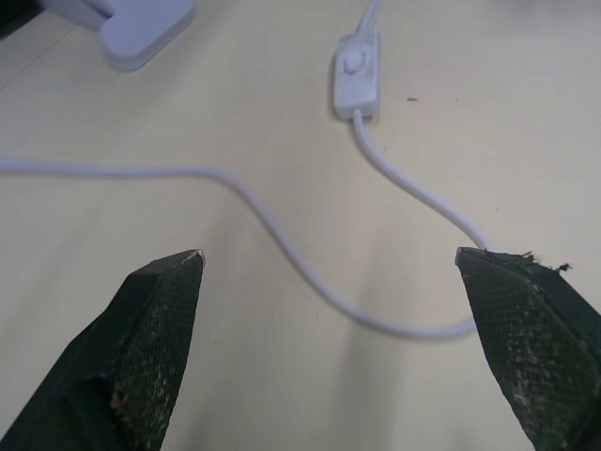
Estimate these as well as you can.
Query: what is distance of point <269, 201> to the camera
In cm, please. Reply in plain English.
Result: Somewhere near 19.3 centimetres.
Query: Point <240, 190> is how far from point <399, 18> (cm)? Reply in plain English.
Result: Straight line: 17.9 centimetres.
Query: Could you estimate how far point <457, 215> is from the camera (cm)? Reply in plain English.
Result: About 18.8 centimetres.
Query: Which of these is closer to the viewer: point <362, 160> or point <399, 18>? Reply in plain English.
Result: Point <362, 160> is in front.
Query: quick q: point <240, 190> farther from cam than point <351, 348>? Yes or no?
Result: yes
Query: What's the camera depth reading for point <312, 268> (cm)? Reply in plain English.
Result: Point <312, 268> sits about 17.5 centimetres away.
Query: Can you estimate how far point <457, 215> is from point <312, 268> (cm)? Reply in plain English.
Result: Around 8.0 centimetres.
Query: Tell me the distance between point <351, 348> and point <362, 160>. In cm, please. Reply in plain English.
Result: ~10.2 centimetres
